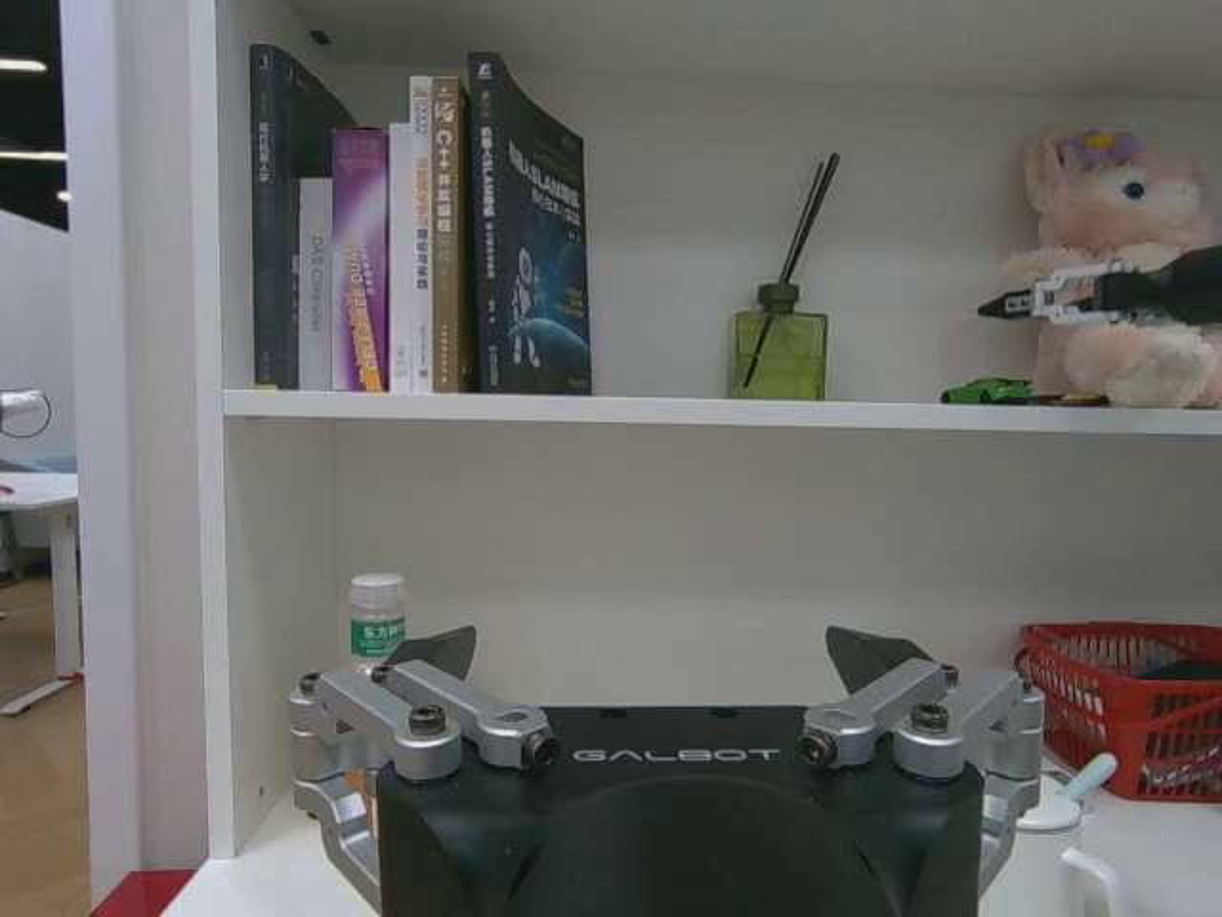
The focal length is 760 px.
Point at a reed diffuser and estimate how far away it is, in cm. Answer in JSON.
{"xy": [778, 342], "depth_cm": 73.2}
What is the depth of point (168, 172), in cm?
73.7
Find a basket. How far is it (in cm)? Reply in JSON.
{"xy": [1159, 726], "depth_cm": 63.0}
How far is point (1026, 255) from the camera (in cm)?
67.0
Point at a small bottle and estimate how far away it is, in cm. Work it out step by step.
Location: (375, 593)
Endpoints: (350, 623), (403, 623)
Size in the image = 403 - 350 = 53 px
Real size ≈ 4.1 cm
Distance = focal length * real size / size in the image = 760 * 4.1 / 53 = 58.8 cm
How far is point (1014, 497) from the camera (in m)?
0.792
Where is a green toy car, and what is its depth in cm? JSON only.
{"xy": [982, 390], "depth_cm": 61.3}
